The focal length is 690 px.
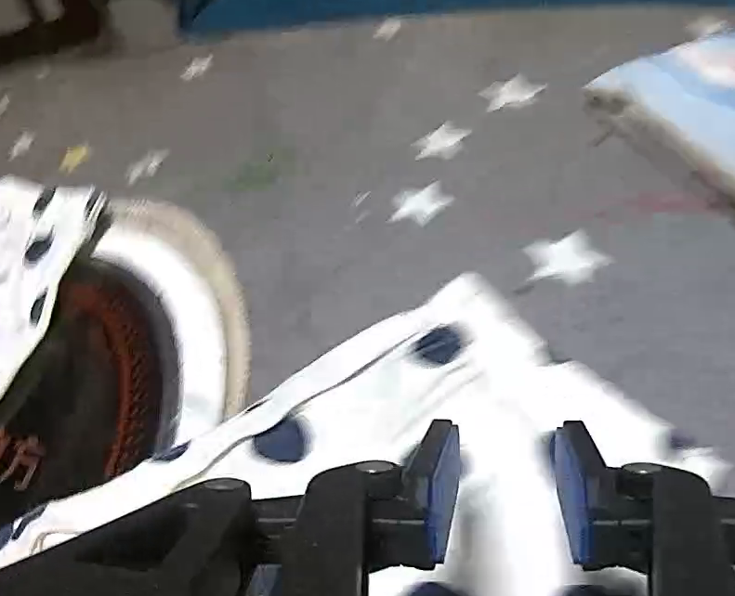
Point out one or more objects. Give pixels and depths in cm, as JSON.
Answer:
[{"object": "grey star-patterned bed cover", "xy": [690, 296], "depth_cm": 24.1}]

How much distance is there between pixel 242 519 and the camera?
85 millimetres

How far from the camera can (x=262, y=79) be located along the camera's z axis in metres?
0.439

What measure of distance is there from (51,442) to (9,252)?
0.143m

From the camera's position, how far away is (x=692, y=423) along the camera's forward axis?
0.207m

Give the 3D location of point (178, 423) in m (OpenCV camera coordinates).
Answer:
(-0.077, 0.050, 0.267)

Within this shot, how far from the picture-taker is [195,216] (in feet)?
1.155

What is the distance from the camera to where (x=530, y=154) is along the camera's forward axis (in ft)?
1.049

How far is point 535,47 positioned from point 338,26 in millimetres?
153

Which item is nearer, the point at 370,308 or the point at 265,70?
the point at 370,308

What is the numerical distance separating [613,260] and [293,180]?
169 mm

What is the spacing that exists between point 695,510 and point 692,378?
0.511 feet

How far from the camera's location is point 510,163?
0.317m

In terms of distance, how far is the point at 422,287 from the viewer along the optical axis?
0.911 feet

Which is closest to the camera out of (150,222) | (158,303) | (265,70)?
(158,303)

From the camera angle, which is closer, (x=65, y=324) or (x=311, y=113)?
(x=65, y=324)

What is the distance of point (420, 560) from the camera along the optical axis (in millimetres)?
91

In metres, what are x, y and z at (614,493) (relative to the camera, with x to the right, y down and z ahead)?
(0.035, 0.029, 0.093)
